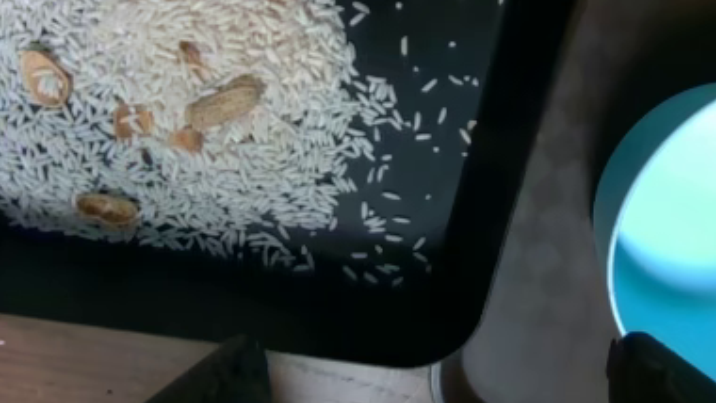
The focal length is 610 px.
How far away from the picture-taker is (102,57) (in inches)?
8.37

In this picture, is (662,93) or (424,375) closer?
(662,93)

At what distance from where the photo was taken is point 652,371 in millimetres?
77

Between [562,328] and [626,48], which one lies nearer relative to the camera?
[626,48]

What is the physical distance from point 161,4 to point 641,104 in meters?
0.174

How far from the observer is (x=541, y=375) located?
26.2cm

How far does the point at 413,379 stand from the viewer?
265 mm

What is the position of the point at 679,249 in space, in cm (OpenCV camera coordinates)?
(13.1, 2.0, 23.8)

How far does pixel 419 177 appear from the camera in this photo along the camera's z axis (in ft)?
0.752

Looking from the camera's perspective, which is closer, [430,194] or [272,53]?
[272,53]

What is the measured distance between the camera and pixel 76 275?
22.6cm

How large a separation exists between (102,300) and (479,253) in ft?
0.418

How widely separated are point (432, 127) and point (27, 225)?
0.490 feet

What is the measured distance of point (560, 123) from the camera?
22.2 centimetres

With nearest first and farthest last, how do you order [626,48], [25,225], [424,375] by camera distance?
[626,48], [25,225], [424,375]

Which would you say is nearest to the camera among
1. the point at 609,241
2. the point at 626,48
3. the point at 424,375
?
the point at 609,241

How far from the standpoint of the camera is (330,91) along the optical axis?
8.52 inches

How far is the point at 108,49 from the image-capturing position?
8.32 inches

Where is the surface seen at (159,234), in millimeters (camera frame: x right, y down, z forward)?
(-72, 11, 237)

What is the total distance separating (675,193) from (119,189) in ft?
0.687

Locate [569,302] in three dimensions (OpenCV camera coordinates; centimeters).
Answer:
(8.8, 4.2, 24.9)

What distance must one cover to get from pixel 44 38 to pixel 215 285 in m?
0.102

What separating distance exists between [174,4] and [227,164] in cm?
5.8
